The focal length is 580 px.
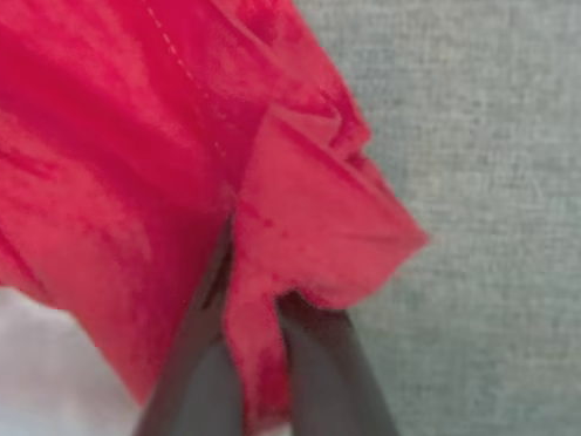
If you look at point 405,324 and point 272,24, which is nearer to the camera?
point 272,24

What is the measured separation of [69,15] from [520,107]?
0.251 feet

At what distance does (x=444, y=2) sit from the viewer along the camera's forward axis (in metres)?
0.094

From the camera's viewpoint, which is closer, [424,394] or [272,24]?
[272,24]

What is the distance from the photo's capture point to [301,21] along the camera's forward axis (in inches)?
3.56

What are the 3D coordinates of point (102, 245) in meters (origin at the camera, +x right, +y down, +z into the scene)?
(-0.031, 0.005, 0.094)

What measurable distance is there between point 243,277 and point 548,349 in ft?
0.214

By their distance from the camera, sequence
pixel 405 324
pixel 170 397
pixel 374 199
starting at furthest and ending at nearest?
pixel 405 324 → pixel 374 199 → pixel 170 397

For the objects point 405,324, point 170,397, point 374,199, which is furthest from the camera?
point 405,324

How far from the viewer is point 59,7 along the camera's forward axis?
0.286ft

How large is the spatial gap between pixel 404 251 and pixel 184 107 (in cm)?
4.2

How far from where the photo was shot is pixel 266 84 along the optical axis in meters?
0.089

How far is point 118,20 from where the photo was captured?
0.089 m

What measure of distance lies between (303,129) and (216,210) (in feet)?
0.068

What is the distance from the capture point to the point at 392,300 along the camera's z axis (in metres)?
0.108

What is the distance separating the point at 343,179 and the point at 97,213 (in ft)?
0.134

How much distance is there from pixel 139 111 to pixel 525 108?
6.5 centimetres

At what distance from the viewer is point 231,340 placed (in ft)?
0.247

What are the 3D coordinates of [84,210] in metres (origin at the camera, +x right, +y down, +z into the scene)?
(-0.034, -0.001, 0.093)

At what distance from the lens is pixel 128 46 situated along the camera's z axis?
3.52 inches

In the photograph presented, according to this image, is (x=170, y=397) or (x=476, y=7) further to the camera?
(x=476, y=7)

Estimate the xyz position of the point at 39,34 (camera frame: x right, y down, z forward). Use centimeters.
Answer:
(-4.1, -3.0, 8.8)

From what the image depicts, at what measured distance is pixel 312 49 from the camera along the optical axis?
0.091 metres
